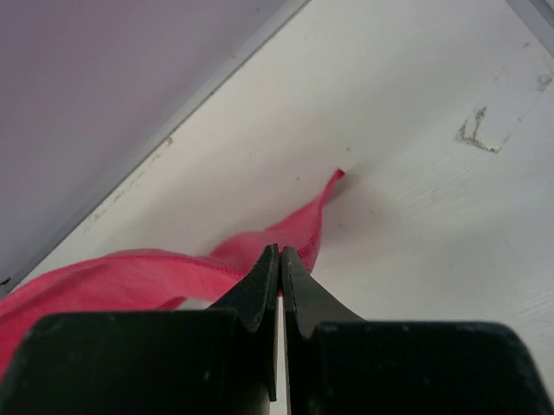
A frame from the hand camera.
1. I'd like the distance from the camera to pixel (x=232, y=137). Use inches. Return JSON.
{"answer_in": 19.5}
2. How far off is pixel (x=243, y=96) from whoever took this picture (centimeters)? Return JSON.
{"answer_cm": 48.4}
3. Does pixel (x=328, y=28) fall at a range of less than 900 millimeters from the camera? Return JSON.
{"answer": true}
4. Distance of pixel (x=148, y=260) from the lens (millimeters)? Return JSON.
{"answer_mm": 285}
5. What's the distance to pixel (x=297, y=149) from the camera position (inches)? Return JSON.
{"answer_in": 17.6}
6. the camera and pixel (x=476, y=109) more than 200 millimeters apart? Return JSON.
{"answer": true}
